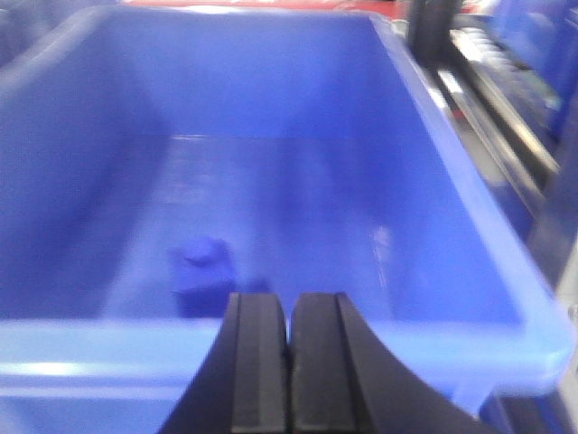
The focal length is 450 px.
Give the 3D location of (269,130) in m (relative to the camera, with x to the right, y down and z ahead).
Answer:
(-0.026, -0.096, 0.597)

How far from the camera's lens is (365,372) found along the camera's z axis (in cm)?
7.9

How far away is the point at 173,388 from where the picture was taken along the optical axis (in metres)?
0.179

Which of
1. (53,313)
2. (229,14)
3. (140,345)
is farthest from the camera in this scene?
(229,14)

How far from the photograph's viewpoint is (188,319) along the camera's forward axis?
33.5cm

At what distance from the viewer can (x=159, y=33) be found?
53.2 cm

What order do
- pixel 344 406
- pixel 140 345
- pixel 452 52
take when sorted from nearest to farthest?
pixel 344 406 < pixel 140 345 < pixel 452 52

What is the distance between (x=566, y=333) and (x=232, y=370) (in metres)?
0.163

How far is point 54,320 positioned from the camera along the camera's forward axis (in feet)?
1.211

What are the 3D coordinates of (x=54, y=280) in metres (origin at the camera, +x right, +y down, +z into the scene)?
(-0.209, 0.070, 0.402)

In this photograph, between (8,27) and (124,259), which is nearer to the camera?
(124,259)

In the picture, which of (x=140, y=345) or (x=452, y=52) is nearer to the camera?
(x=140, y=345)

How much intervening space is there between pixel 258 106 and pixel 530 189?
0.349 m

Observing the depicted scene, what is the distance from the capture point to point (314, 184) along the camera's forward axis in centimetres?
52.6

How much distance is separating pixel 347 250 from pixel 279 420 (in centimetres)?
37.8

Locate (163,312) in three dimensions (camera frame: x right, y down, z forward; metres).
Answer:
(-0.106, 0.093, 0.379)

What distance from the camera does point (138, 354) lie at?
0.581 ft

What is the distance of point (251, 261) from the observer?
1.413ft

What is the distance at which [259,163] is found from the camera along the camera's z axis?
561 millimetres

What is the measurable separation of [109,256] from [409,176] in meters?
0.287

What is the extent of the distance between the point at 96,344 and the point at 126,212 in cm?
32.3

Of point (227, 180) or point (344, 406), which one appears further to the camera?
point (227, 180)

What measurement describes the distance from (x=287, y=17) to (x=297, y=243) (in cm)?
26.4
